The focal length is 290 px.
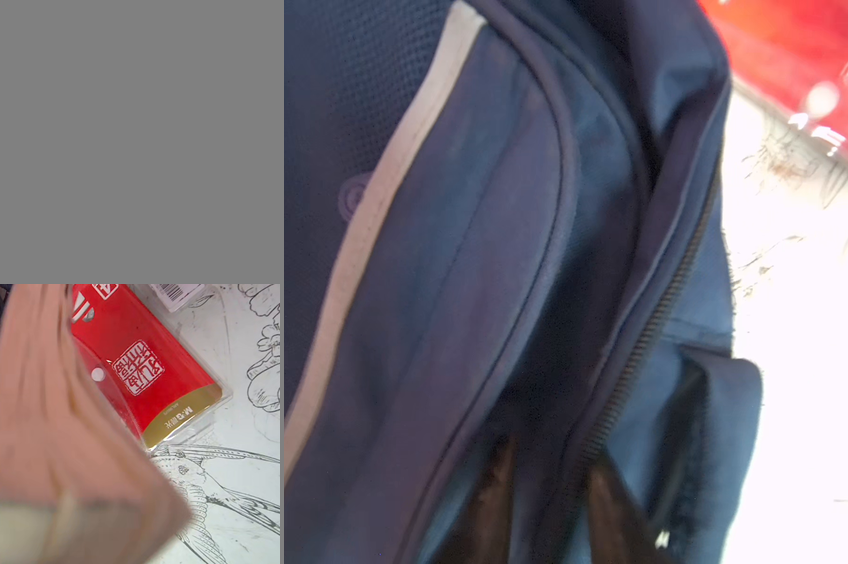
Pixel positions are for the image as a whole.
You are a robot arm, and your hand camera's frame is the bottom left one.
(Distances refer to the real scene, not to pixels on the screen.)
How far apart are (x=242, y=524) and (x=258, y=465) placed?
0.156 ft

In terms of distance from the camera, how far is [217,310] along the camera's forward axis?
0.892ft

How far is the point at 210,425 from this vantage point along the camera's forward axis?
0.284 meters

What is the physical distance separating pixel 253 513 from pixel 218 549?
41 mm

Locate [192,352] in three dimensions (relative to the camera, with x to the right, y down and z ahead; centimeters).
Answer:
(4.0, -5.9, 28.0)

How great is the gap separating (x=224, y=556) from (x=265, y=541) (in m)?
0.033

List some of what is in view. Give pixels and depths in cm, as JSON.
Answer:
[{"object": "red flat pack", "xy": [136, 355], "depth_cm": 28.0}]

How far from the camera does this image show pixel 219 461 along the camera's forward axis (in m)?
0.286

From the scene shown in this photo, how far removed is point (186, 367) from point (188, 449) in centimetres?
6.7

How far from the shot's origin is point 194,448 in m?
0.288

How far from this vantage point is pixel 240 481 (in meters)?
0.285

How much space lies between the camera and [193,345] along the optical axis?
0.913 feet

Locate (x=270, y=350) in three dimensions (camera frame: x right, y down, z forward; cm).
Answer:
(9.2, -5.4, 26.9)

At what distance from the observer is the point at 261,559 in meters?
0.289

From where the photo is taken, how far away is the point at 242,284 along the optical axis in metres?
0.266
